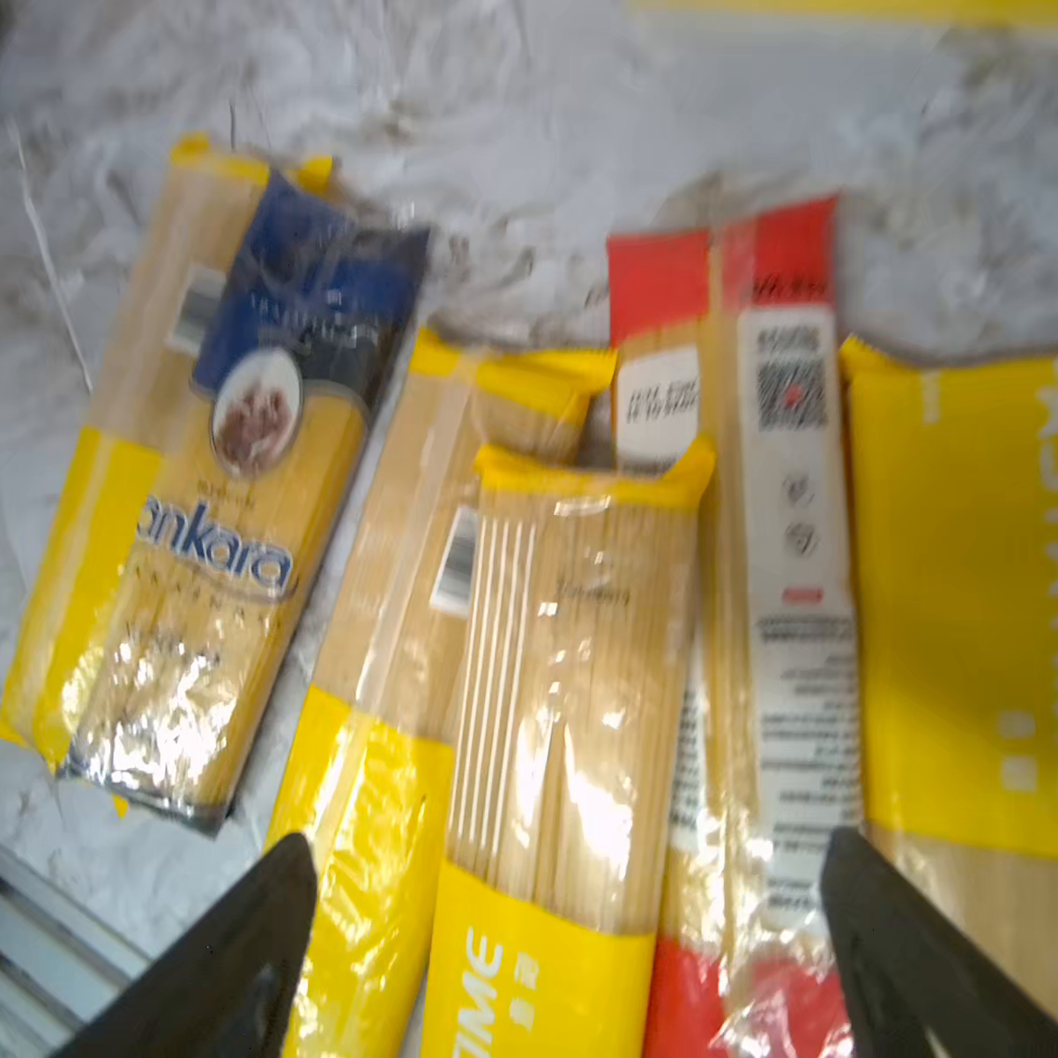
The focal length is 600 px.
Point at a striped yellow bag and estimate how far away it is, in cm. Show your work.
Pixel: (562, 659)
Edge pixels: (456, 737), (675, 755)
Size in the image = √((675 − 456)² + (755 − 737)²) = 220 px
Actual size ≈ 7.8 cm
Distance from the camera = focal length × actual size / size in the image = 600 × 7.8 / 220 = 21.3 cm
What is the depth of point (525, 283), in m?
0.27
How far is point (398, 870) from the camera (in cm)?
22.8
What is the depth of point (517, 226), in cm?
27.2
